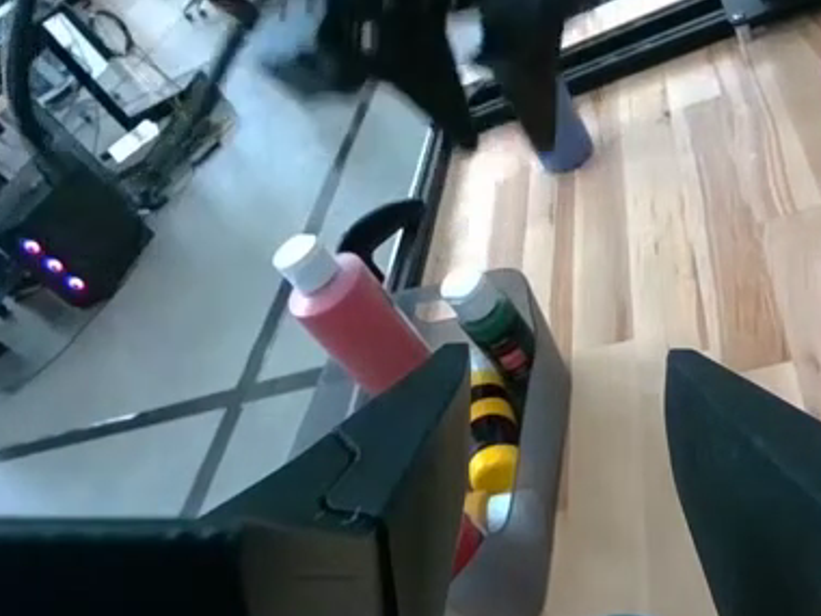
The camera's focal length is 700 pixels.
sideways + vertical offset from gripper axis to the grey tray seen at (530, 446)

right by 0.1 cm / down by 16.4 cm

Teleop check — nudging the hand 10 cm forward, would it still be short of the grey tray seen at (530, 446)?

yes

